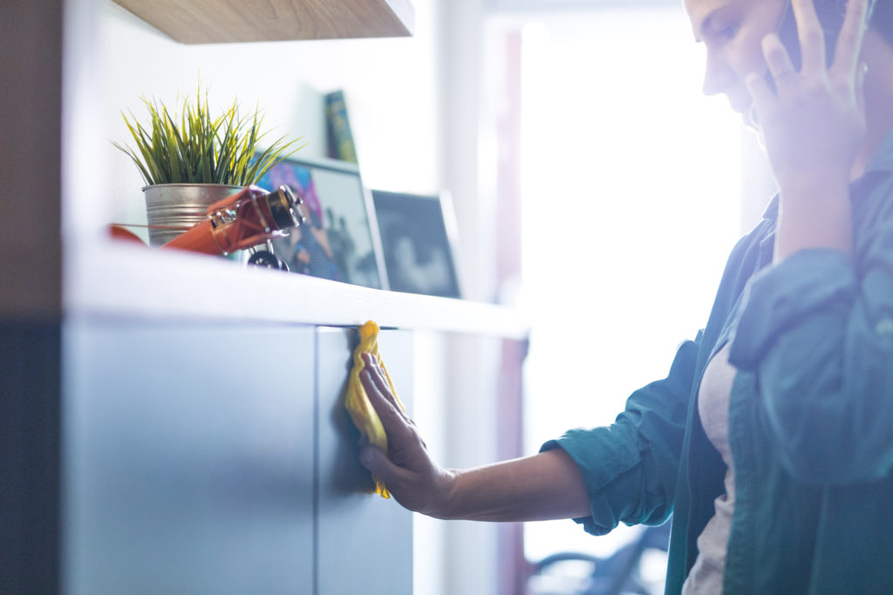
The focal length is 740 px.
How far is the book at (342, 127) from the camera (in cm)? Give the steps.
Edges: (331, 91), (344, 162)
Physical size: about 14.2 cm
Apparent size = sqrt((344 - 331)^2 + (162 - 91)^2) = 72 px
Depth = focal length * physical size / apparent size = 740 * 14.2 / 72 = 145.9 cm
